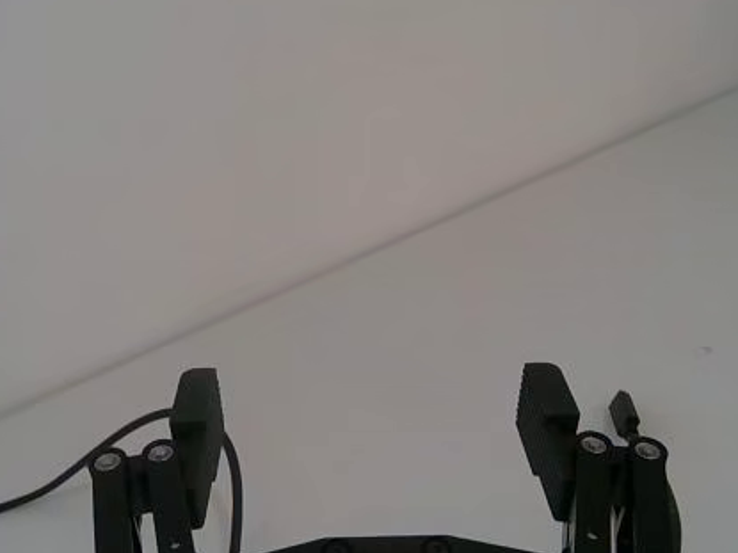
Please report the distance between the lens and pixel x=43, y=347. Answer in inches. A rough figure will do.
19 inches
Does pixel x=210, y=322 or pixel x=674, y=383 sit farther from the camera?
pixel x=210, y=322
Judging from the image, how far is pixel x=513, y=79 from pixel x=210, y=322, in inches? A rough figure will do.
14 inches
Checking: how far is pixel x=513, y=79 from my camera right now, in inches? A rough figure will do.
27 inches
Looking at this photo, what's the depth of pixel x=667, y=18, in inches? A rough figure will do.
30 inches
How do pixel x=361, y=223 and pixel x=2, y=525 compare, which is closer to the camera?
pixel x=2, y=525
